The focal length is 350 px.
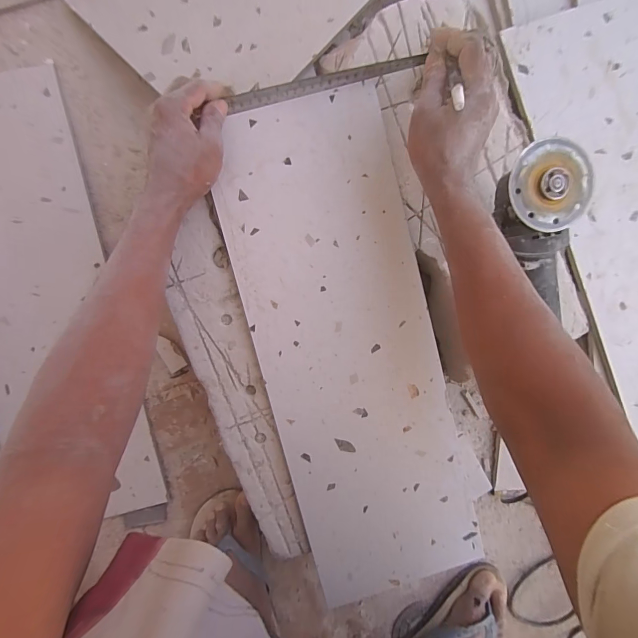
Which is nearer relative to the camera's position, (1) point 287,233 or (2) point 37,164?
(1) point 287,233

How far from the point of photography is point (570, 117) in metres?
0.44

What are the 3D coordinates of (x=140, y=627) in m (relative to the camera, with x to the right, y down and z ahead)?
(-0.084, 0.145, 0.167)

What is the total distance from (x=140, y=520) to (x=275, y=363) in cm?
33.3

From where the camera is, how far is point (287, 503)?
42.8cm

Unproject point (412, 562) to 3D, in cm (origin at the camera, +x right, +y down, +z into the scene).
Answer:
(11.5, 30.0, 43.6)

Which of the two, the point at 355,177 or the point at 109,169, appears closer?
the point at 355,177

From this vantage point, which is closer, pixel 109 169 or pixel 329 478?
pixel 329 478

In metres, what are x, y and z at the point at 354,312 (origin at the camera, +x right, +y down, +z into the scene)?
(0.041, -0.008, 0.408)

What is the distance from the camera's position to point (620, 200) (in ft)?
1.49

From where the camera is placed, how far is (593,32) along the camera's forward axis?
0.44m

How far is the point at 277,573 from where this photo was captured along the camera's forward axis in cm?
53.5

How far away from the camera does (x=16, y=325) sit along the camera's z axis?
0.46 metres

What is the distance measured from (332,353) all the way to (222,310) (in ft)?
0.45

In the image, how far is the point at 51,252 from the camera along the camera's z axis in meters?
0.45

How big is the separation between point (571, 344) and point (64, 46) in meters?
0.64

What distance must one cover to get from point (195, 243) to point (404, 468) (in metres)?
0.36

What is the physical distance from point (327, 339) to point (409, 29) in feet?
1.20

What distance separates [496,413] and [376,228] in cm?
22.7

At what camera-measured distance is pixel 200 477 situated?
516 mm

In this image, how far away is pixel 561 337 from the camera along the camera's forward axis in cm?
28.1
